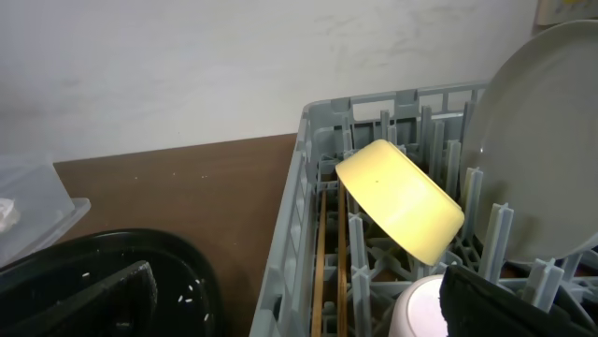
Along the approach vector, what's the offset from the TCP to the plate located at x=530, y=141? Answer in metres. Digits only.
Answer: 0.19
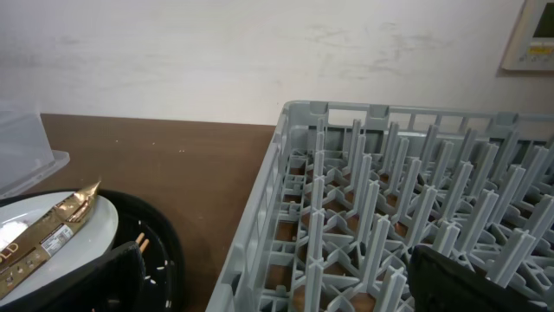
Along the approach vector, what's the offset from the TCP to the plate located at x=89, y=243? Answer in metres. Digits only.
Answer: 0.17
